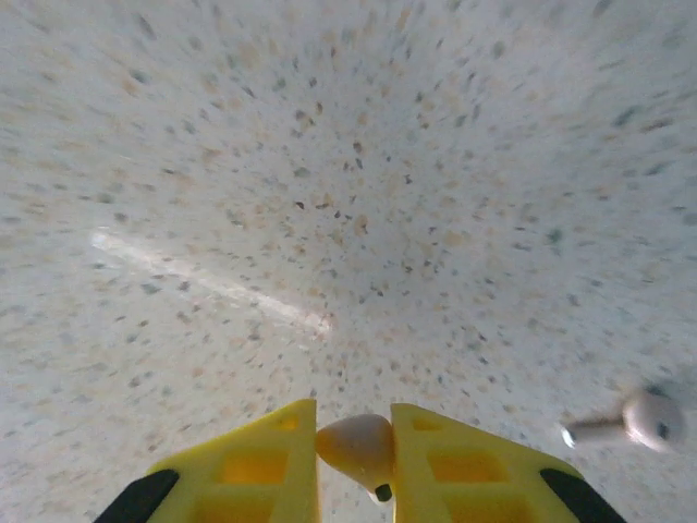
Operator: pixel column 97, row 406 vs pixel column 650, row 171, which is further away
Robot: pixel column 97, row 406
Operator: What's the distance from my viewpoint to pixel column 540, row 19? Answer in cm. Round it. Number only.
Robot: 9
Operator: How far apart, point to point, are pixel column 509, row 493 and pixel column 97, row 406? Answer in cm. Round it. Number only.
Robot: 13
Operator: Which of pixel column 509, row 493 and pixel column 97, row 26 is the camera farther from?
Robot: pixel column 97, row 26
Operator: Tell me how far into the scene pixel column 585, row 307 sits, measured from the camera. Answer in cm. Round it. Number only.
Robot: 12
